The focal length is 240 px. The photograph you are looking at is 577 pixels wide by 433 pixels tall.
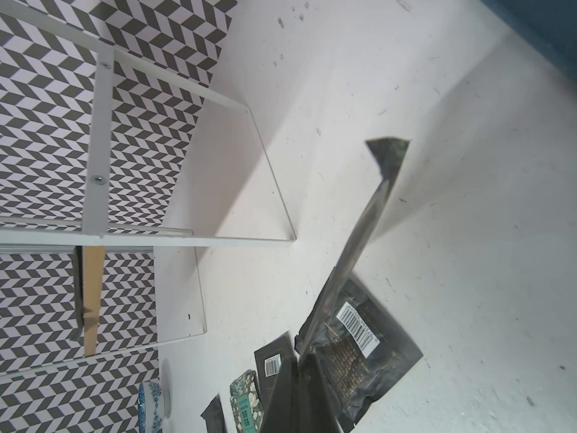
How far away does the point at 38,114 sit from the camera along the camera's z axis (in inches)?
17.35

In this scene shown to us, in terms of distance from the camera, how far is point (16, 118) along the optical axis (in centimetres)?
43.5

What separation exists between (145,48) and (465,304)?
0.53 m

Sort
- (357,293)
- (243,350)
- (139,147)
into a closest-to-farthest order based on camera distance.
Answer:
(357,293), (243,350), (139,147)

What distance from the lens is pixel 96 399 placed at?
22.96 inches

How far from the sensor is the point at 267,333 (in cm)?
26.0

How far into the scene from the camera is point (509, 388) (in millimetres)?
114

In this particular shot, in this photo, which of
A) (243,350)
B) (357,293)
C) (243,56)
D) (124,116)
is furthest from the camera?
(124,116)

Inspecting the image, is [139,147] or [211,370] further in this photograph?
[139,147]

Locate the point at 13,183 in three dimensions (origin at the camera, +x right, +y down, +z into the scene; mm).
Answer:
(-640, -71, 537)

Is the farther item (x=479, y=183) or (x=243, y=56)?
(x=243, y=56)

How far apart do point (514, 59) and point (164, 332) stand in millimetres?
723

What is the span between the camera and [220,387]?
333 millimetres

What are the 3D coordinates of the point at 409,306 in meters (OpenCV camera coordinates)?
(0.073, 0.051, 0.149)

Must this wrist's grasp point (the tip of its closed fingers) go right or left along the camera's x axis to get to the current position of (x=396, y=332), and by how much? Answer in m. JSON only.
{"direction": "right", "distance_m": 0.069}

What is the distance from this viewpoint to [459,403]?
127 millimetres

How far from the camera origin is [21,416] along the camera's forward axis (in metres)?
0.51

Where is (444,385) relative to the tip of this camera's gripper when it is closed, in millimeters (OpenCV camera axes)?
(88, 32, 39)

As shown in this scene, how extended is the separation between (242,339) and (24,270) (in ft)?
2.45

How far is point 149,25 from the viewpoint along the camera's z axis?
38.3 centimetres

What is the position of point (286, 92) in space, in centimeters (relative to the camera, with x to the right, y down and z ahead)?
(-0.2, -12.4, 26.5)

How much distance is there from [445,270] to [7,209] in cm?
92.8

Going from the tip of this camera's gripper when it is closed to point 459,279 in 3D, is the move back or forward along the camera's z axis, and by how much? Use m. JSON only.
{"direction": "forward", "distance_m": 0.039}

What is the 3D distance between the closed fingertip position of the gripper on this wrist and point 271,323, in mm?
171

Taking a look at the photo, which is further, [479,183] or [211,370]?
[211,370]

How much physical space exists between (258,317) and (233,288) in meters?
0.07

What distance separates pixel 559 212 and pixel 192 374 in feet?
1.65
